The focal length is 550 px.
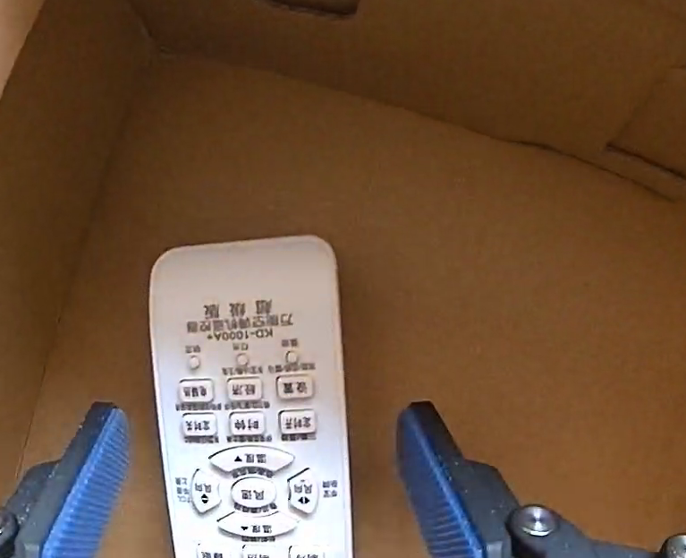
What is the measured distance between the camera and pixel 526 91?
0.422ft

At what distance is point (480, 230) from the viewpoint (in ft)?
0.495

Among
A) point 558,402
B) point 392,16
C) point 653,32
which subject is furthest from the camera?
point 558,402

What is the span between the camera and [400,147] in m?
0.154

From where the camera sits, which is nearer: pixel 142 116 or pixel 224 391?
pixel 224 391

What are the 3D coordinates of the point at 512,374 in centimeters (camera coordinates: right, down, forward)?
(4.8, 2.6, 14.7)

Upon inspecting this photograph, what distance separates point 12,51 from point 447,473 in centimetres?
11.7

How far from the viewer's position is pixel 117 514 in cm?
14.6

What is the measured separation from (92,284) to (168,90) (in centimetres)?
6.4

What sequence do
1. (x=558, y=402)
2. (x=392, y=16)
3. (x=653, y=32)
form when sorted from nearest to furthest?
(x=653, y=32)
(x=392, y=16)
(x=558, y=402)

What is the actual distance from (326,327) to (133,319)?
6.1 centimetres

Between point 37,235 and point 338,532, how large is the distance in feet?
0.355

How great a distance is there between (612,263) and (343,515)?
0.102 metres

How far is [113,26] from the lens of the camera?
12.8 centimetres

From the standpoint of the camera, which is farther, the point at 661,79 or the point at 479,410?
the point at 479,410

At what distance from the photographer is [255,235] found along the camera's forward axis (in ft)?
0.501

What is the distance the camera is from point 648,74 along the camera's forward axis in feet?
0.334

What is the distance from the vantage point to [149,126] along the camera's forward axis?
0.156 metres

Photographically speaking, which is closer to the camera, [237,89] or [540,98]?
[540,98]

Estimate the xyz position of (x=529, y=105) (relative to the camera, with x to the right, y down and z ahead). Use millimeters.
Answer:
(50, -44, 133)

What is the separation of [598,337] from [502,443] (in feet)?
0.134

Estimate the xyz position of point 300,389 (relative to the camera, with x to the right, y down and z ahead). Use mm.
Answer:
(-9, 26, 126)

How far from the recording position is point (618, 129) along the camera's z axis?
12.9 centimetres
